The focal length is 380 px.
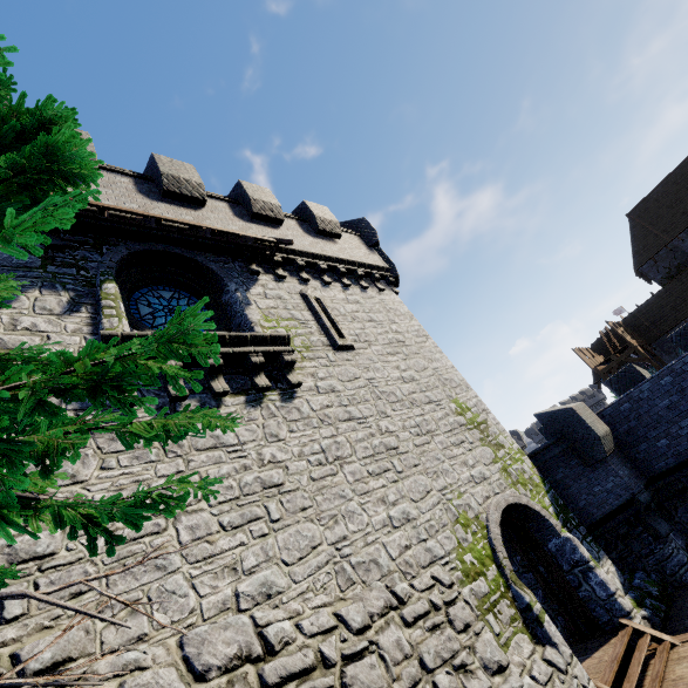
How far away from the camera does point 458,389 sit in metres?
13.3

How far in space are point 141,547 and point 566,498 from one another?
12.3 metres

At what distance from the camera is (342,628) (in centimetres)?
559

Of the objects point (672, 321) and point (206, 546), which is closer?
point (206, 546)

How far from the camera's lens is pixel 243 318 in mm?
9954

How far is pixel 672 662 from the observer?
26.3 feet

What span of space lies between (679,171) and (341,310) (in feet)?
136

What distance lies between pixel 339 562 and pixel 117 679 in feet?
11.6

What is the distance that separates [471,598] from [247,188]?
1400 centimetres

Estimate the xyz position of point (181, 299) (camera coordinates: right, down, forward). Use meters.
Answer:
(-4.58, -1.25, 10.51)

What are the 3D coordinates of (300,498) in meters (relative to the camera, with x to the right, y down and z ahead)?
(-0.84, 2.96, 7.13)

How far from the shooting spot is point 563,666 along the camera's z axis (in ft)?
23.3

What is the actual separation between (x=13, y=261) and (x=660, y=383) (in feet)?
60.3

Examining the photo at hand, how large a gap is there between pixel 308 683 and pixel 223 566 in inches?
75.6

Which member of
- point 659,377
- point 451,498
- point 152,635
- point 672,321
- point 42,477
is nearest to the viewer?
point 42,477

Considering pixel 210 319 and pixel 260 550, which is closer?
pixel 260 550

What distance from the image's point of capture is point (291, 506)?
6.92m

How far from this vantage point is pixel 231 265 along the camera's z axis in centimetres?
1146

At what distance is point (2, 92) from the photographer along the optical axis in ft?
11.3

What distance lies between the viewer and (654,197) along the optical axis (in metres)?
36.8

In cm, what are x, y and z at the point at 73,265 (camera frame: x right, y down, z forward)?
(-600, -174, 828)

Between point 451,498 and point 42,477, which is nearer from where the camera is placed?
point 42,477

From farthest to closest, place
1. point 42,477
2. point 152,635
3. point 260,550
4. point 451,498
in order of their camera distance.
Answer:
point 451,498 > point 260,550 > point 152,635 > point 42,477
